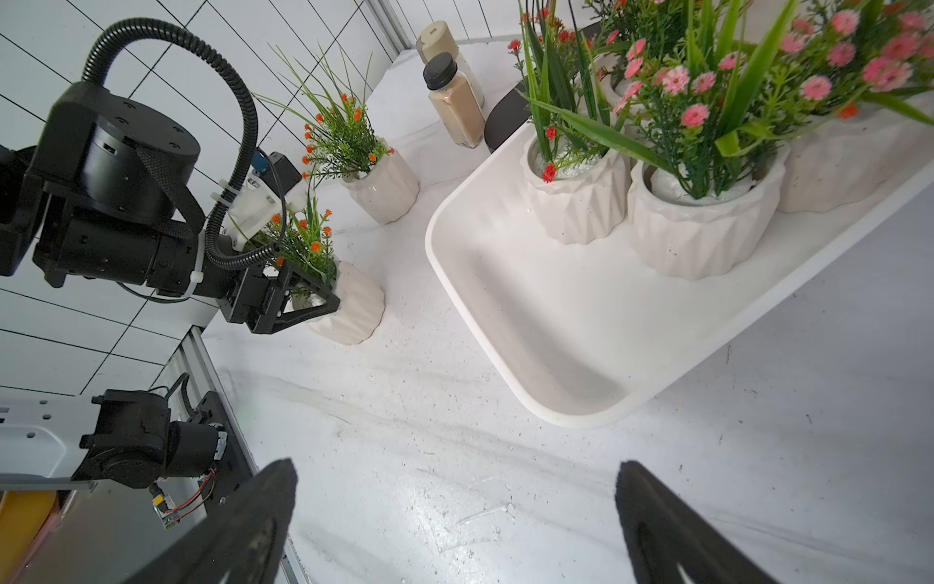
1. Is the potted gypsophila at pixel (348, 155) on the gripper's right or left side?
left
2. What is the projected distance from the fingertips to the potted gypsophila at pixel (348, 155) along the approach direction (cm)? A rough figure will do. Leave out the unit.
37
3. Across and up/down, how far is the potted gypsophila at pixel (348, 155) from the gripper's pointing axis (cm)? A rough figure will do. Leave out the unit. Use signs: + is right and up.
[-13, 5]
